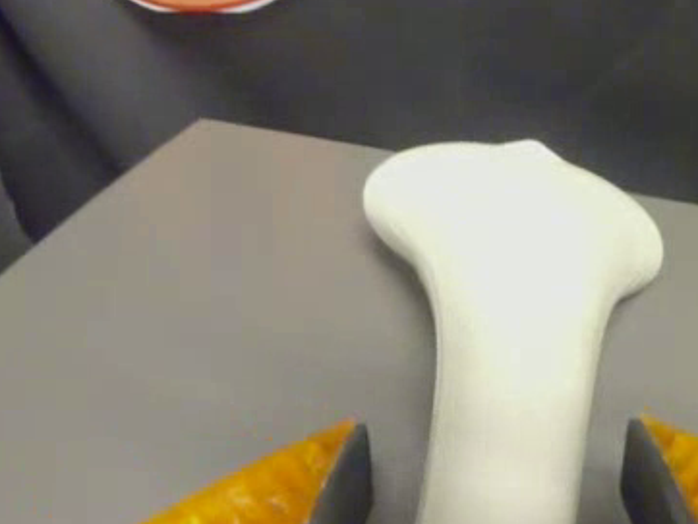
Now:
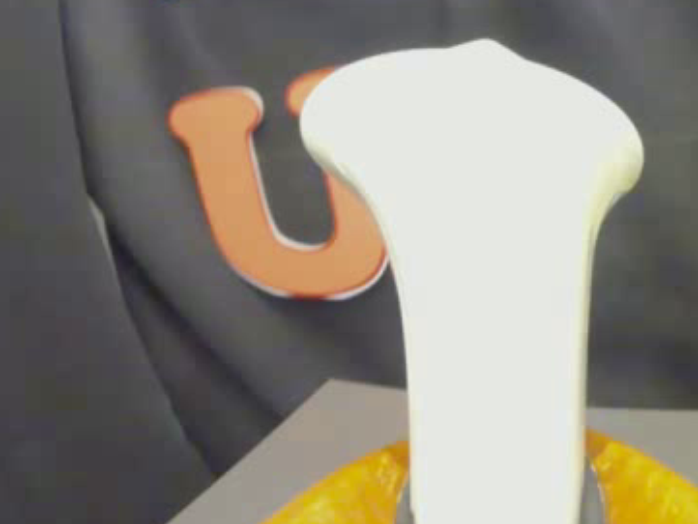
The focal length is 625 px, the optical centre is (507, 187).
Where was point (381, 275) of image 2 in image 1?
out of view
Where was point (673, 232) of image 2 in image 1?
out of view
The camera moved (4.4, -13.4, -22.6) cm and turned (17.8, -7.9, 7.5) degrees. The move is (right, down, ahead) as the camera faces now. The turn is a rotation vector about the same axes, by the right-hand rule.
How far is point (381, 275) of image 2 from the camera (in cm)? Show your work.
In image 1: out of view, so can't triangulate
Estimated depth ≈ 68.7 cm
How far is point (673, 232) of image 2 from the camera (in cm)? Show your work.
In image 1: out of view, so can't triangulate
Estimated depth ≈ 59.6 cm
